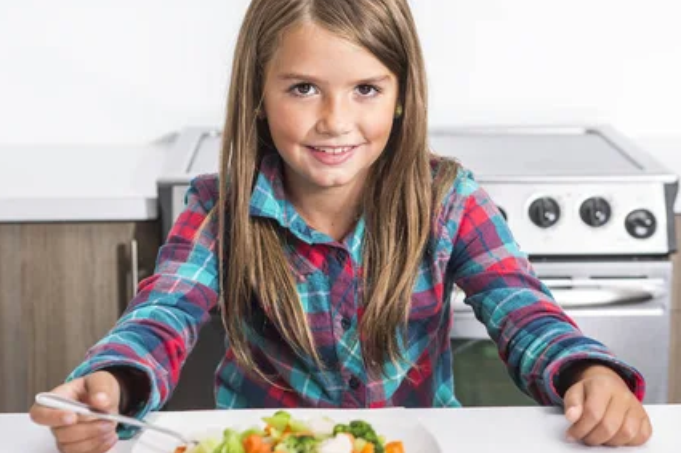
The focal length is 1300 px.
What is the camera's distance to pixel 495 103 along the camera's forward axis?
2732 millimetres

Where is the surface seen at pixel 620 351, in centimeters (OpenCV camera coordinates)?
(49, 22, 226)

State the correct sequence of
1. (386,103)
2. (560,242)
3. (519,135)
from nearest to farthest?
(386,103), (560,242), (519,135)

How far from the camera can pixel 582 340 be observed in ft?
4.30

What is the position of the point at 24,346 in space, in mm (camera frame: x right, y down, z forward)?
(-553, 211, 2286)

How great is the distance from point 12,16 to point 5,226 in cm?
62

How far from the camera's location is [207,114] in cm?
272

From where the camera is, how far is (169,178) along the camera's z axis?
7.18 feet

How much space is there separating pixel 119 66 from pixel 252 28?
1271 millimetres

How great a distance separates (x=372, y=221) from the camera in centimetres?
154

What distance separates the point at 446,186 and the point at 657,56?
1.31 metres

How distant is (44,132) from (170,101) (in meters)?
0.27

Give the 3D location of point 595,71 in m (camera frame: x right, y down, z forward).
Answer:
(0.53, -0.33, 2.72)

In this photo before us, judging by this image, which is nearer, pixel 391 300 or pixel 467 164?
pixel 391 300

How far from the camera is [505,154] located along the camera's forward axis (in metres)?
2.45

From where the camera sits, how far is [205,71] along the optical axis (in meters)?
2.70

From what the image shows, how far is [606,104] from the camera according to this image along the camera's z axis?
8.97 ft

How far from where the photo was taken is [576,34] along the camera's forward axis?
2.70m

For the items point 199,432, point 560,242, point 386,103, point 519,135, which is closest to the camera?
point 199,432

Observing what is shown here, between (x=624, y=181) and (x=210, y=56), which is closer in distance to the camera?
(x=624, y=181)

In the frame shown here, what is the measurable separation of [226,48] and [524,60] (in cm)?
62

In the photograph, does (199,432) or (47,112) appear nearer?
(199,432)

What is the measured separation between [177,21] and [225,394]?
1.25 meters
